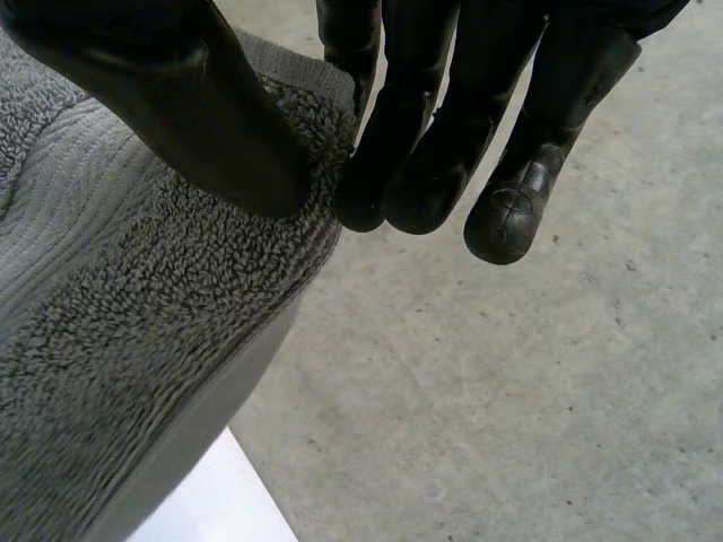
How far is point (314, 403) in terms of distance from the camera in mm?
713

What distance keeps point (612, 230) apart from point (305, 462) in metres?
0.586

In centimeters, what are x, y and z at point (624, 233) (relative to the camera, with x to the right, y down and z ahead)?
(38.4, -4.9, 63.6)

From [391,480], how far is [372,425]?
8.8 centimetres

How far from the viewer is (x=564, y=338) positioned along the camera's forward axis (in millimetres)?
644

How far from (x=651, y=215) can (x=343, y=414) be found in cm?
54.3

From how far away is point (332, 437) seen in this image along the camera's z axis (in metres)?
0.705

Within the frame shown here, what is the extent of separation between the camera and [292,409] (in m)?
0.720

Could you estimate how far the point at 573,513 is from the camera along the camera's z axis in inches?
24.77

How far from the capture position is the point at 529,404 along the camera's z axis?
2.128ft

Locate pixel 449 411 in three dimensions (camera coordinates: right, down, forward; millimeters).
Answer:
(138, 218, 671)

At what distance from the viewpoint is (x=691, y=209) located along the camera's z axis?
62.1cm

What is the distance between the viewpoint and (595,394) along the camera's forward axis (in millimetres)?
631

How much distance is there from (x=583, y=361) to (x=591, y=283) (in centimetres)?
11.3

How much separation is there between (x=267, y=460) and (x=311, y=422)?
9.9cm

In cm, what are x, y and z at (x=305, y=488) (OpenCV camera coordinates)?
(-8.3, 35.5, 71.0)

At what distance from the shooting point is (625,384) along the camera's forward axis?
24.59 inches

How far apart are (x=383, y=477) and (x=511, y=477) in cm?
19.0
